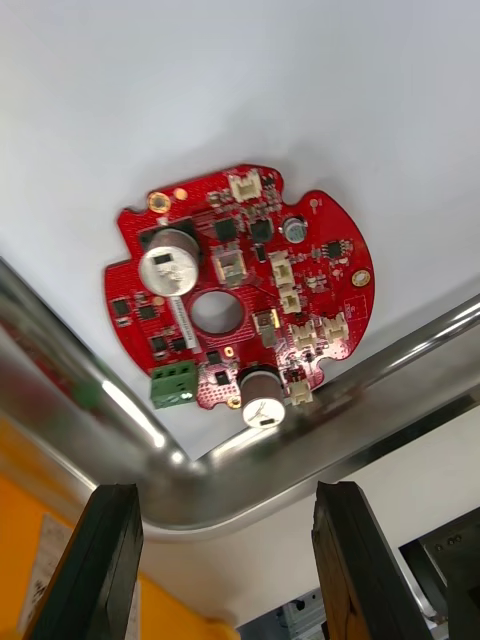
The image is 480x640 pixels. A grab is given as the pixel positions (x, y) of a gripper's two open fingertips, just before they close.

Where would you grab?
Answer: [[120, 266], [377, 221]]

